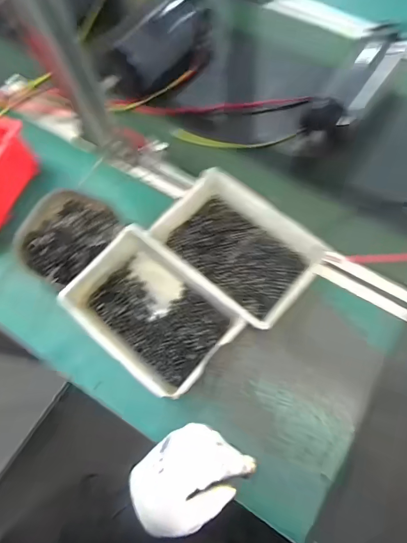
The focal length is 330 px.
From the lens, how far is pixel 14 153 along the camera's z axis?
1.657ft

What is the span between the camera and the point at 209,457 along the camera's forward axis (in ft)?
1.05

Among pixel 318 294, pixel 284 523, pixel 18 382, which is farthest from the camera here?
pixel 18 382

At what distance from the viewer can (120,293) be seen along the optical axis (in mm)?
467

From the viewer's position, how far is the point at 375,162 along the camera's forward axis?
66.2 centimetres

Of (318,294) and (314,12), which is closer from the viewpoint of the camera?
(318,294)

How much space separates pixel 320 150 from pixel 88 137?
36.5 centimetres

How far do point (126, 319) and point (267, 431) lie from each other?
0.23 metres

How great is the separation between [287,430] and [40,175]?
535 millimetres

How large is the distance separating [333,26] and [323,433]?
2.310ft

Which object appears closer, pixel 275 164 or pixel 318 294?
pixel 318 294

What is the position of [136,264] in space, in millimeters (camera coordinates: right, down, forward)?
(-98, -10, 486)

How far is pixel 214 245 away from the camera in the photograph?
0.48 m

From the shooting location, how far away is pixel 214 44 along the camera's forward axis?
0.61m

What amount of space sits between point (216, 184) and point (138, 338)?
239 millimetres

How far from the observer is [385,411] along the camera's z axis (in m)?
0.38

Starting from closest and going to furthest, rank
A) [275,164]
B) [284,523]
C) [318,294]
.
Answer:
[284,523] → [318,294] → [275,164]

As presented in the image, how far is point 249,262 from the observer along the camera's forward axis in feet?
1.51

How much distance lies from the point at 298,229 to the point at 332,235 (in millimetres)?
115

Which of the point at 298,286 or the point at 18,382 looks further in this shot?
the point at 18,382

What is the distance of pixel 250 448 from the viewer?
38.7 centimetres

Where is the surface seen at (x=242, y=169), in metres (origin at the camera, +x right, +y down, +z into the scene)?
(0.065, -0.168, 0.550)

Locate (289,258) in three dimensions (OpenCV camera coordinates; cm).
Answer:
(12.0, -1.8, 45.5)
